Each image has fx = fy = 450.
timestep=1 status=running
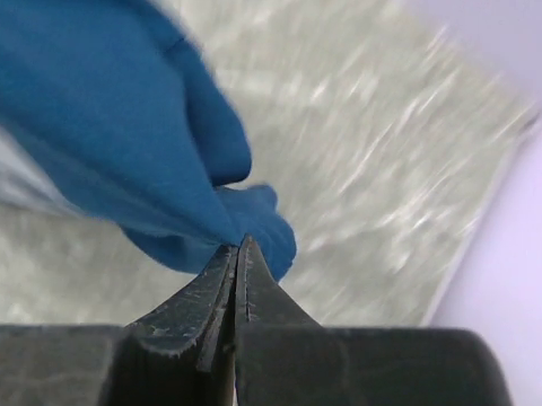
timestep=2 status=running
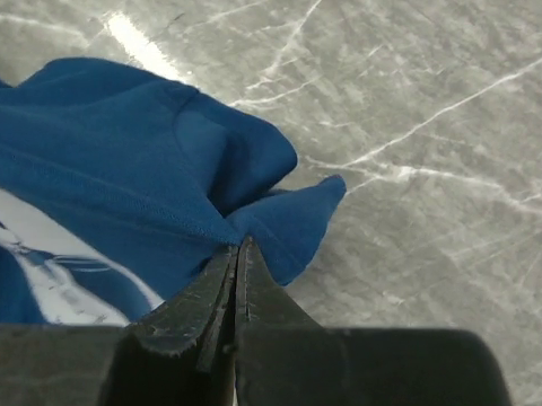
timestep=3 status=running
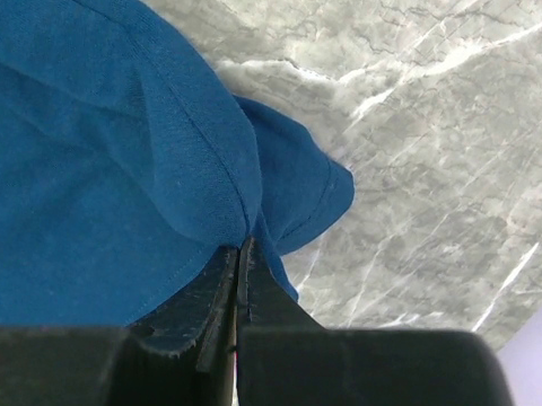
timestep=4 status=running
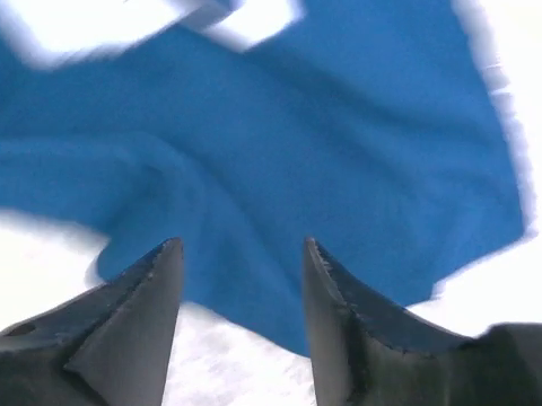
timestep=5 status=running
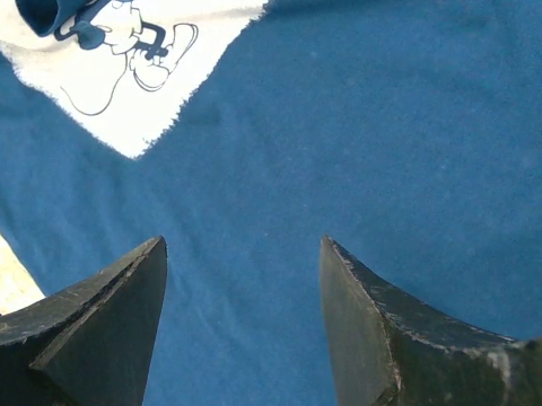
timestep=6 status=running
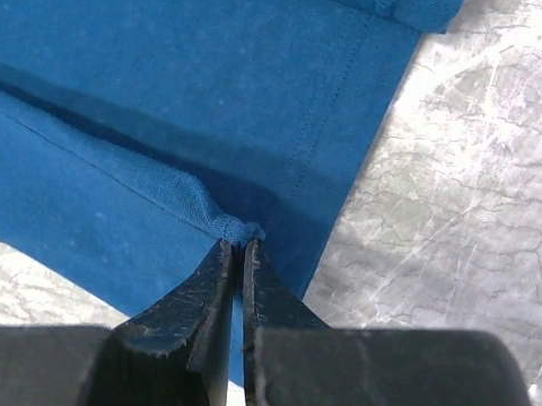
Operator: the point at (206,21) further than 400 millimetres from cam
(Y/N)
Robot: N.
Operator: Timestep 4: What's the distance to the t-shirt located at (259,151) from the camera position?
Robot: About 288 millimetres.
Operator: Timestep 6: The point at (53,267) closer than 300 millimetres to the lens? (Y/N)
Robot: Y.
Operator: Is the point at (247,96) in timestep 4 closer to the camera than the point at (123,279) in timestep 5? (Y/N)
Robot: N.
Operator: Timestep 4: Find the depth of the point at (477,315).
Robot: About 425 millimetres.
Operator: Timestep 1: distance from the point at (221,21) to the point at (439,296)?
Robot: About 418 millimetres.
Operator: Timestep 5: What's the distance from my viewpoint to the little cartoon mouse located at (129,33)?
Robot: About 261 millimetres.
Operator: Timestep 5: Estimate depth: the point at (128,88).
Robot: About 266 millimetres.
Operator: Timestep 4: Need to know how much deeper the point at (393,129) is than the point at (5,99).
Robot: About 97 millimetres.
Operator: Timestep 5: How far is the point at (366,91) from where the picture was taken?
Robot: About 223 millimetres.
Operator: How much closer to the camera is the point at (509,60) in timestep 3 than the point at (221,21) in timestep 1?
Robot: 320 millimetres.
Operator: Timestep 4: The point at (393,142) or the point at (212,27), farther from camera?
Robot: The point at (393,142).
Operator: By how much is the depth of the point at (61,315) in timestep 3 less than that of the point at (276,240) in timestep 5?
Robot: 33 millimetres.
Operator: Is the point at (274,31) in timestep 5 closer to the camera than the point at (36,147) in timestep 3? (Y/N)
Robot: N.
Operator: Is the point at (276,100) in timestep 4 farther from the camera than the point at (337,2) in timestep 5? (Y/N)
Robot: Y.
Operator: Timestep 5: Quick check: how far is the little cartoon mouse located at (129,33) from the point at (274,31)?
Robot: About 91 millimetres.
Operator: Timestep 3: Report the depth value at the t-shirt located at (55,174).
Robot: About 182 millimetres.
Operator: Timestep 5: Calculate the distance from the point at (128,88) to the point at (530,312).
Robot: About 245 millimetres.
